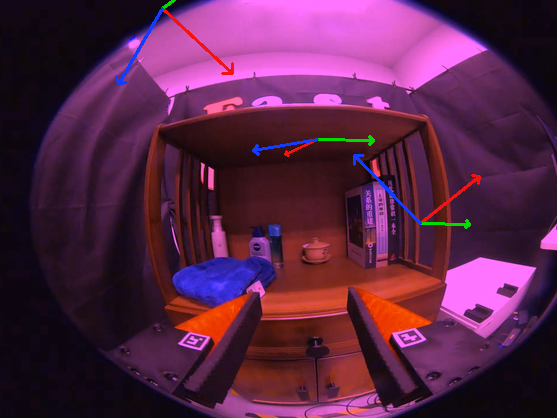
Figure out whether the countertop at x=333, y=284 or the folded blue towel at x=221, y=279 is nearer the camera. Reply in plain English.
The folded blue towel is nearer.

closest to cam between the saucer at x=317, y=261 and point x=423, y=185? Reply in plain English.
Looks like the saucer at x=317, y=261.

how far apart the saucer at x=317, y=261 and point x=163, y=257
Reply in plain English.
Looks like 42.8 centimeters.

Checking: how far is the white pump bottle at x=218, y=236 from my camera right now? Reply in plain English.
Around 55.4 centimeters.

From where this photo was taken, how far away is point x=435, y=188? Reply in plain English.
28.4 centimeters.

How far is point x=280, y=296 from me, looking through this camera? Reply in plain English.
Around 34.4 centimeters.

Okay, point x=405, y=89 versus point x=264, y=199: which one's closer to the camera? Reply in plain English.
That would be point x=264, y=199.

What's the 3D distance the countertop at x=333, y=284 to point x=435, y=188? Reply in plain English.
That's roughly 32.2 centimeters.

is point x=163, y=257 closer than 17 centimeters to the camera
nope

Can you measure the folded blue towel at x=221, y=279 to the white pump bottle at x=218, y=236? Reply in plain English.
approx 26.5 centimeters

